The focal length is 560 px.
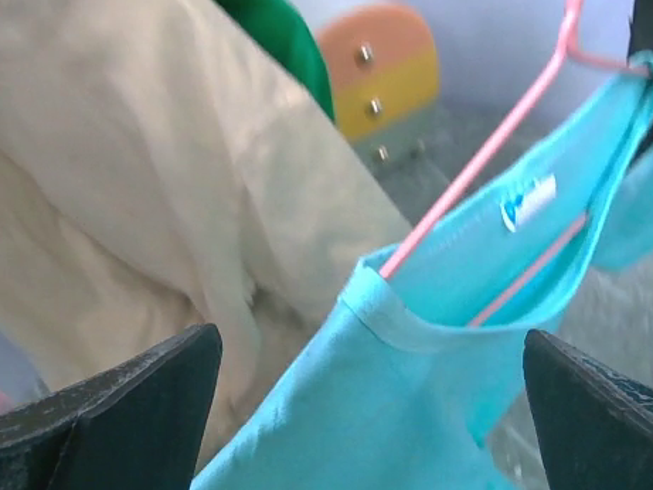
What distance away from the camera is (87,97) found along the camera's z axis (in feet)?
1.25

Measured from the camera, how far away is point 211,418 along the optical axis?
1.987ft

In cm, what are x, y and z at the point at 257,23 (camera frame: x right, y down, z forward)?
(-4.2, -13.6, 35.2)

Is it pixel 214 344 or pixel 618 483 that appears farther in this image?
pixel 214 344

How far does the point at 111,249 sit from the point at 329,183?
0.898 ft

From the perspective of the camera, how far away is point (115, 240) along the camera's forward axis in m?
0.52

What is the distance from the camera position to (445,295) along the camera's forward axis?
231mm

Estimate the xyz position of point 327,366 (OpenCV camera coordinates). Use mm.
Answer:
(1, 42, 193)

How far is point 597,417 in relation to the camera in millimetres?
96

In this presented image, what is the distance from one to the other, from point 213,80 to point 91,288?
13.84 inches

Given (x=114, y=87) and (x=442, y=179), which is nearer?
(x=114, y=87)

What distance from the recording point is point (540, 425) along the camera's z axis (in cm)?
13.1

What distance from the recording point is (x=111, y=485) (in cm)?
9.2

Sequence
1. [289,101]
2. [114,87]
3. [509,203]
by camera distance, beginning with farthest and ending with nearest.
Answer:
[114,87] > [289,101] > [509,203]

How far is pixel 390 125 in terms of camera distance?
2.478 ft

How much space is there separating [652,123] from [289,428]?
0.23 meters

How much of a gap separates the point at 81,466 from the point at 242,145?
0.28 metres
